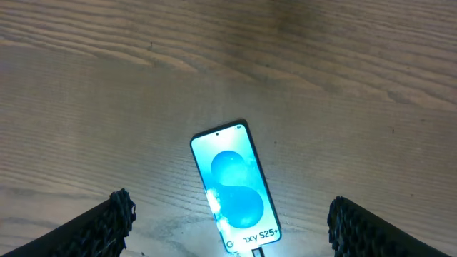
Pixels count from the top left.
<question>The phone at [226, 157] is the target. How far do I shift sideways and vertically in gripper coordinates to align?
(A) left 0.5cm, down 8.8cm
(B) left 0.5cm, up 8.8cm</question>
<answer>A</answer>
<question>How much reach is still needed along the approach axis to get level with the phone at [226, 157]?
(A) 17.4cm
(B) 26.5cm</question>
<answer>A</answer>
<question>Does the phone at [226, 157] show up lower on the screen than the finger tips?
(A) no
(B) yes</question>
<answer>A</answer>
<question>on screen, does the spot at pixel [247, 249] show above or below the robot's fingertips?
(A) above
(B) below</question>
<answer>B</answer>
